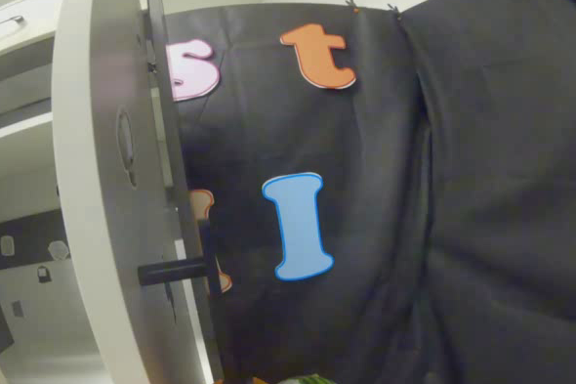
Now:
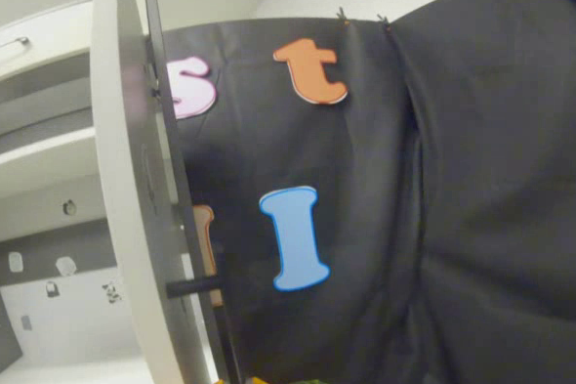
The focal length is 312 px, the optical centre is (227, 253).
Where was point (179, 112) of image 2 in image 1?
[179, 94]
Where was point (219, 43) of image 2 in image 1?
[224, 26]
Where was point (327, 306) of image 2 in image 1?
[329, 297]
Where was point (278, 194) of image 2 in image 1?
[282, 180]
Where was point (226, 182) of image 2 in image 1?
[227, 166]
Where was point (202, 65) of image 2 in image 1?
[206, 48]
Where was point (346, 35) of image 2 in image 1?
[355, 22]
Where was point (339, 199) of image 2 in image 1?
[345, 187]
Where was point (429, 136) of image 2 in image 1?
[439, 126]
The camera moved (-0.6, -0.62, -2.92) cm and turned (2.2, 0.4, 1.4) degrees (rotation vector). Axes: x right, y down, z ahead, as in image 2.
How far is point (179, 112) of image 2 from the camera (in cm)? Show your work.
Same point in image 1: (179, 94)
Lens distortion: too large to triangulate
Depth by eye ≈ 75.1 cm
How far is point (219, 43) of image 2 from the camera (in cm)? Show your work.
Same point in image 1: (224, 26)
Lens distortion: too large to triangulate
Depth by eye ≈ 74.1 cm
